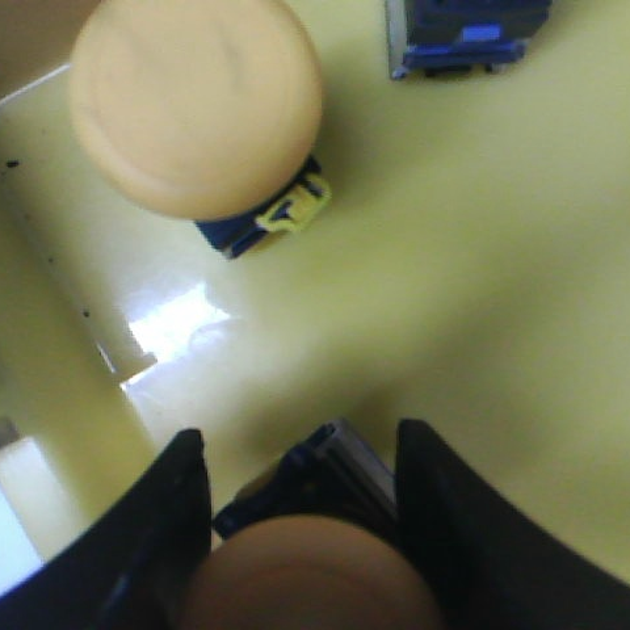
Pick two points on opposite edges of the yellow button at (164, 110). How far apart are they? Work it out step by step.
Actual size ~ 3.7 cm
Opposite edges: (71, 110), (320, 110)
Size in pixels = 320 - 71 = 249 px
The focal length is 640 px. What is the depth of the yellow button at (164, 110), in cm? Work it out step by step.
Distance from the camera = focal length * actual size / size in pixels = 640 * 3.7 / 249 = 9.5 cm
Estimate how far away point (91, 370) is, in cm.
16.7
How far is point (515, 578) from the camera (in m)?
0.07
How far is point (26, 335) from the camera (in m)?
0.15
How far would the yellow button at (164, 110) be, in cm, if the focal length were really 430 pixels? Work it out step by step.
Distance from the camera = focal length * actual size / size in pixels = 430 * 3.7 / 249 = 6.4 cm
